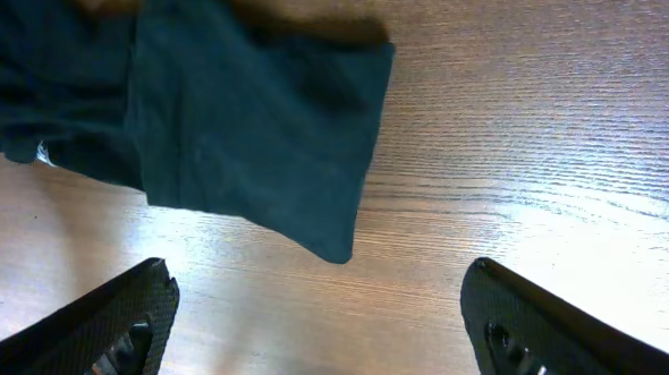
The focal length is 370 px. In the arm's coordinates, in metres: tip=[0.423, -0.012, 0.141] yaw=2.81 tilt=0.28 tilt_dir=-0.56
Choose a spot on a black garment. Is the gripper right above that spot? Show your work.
Black garment: at (205, 112)
Spot straight below the gripper: (384, 160)
Gap right in the picture ~ -0.117 m
Gap up in the picture ~ 0.027 m
Picture right, in the arm's axes = (cos(yaw), sin(yaw)) = (cos(2.81), sin(2.81)) = (-0.946, 0.326)
Picture up, in the arm's axes = (-sin(yaw), cos(yaw)) = (-0.326, -0.946)
Move = gap right * picture right + gap up * picture up = -0.117 * (-0.946, 0.326) + 0.027 * (-0.326, -0.946) = (0.102, -0.064) m
Target = tip + move = (0.423, -0.012) + (0.102, -0.064) = (0.525, -0.076) m
Length of the move = sqrt(0.102**2 + (-0.064)**2) = 0.120 m
Lined up (within 0.02 m)? 0.120 >= 0.02, so no
